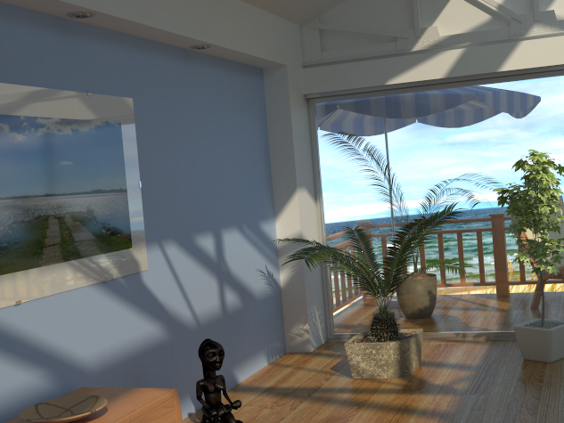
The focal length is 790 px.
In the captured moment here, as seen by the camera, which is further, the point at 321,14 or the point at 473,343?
the point at 321,14

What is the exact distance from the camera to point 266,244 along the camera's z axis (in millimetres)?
5928

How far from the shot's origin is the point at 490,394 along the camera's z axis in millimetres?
4527

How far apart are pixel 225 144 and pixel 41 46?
1877 mm

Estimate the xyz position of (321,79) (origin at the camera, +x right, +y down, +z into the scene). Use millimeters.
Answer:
(310, -1038, 6203)

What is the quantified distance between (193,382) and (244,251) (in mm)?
1105

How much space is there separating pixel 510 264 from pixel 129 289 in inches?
119

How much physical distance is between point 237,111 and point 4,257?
254cm

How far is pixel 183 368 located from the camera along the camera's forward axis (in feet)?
15.3

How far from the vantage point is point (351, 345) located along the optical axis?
5.14 metres

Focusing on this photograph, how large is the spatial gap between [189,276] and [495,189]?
7.02 ft

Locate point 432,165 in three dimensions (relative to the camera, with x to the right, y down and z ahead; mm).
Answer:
(1163, -358, 6043)

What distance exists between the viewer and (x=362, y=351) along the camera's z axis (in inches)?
202

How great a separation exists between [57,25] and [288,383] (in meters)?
2.70

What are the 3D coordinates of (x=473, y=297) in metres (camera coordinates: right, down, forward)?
(1.47, 0.66, 6.00)

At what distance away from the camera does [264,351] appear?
5762 millimetres

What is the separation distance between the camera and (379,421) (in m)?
4.25

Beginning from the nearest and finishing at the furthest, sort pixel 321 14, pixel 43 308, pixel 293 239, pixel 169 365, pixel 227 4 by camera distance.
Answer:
pixel 43 308 < pixel 169 365 < pixel 227 4 < pixel 293 239 < pixel 321 14

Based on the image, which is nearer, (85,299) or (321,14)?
(85,299)

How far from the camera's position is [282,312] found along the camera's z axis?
613 centimetres

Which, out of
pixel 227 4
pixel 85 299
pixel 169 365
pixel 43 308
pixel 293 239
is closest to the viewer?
pixel 43 308

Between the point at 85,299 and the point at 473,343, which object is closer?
the point at 85,299

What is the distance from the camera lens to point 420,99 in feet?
19.8
